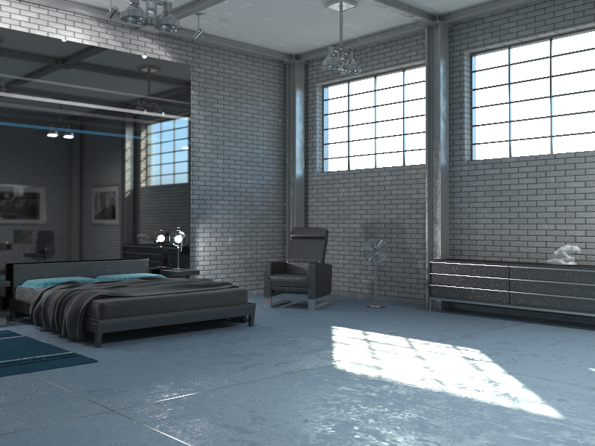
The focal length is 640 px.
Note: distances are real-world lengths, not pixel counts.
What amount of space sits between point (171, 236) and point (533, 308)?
4.77 meters

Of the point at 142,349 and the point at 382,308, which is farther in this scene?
the point at 382,308

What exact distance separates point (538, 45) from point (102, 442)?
721cm

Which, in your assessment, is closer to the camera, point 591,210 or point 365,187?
point 591,210

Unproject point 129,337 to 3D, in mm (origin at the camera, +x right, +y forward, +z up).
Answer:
(-1701, 6498, -1159)

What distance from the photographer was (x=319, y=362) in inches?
213

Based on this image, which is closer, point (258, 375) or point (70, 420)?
point (70, 420)

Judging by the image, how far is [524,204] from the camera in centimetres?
819

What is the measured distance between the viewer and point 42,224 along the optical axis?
311 inches

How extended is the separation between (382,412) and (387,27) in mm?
6706

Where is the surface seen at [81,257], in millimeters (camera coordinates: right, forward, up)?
(-2806, 8267, -447)

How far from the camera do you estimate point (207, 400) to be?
166 inches

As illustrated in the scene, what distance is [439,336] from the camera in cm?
669

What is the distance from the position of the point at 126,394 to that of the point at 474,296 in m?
5.05

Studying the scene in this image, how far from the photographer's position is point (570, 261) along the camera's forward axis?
7.40 metres

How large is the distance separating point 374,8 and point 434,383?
216 inches

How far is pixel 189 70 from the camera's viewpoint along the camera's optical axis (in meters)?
9.44

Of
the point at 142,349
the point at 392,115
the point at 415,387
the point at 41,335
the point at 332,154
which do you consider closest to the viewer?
the point at 415,387

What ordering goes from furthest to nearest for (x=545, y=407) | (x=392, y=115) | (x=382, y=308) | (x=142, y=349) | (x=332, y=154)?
(x=332, y=154) > (x=392, y=115) > (x=382, y=308) > (x=142, y=349) > (x=545, y=407)

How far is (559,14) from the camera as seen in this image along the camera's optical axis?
7.86 meters

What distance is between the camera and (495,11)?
27.2 feet

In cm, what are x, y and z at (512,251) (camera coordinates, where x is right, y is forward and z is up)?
(273, 830, -36)

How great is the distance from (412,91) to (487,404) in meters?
6.29
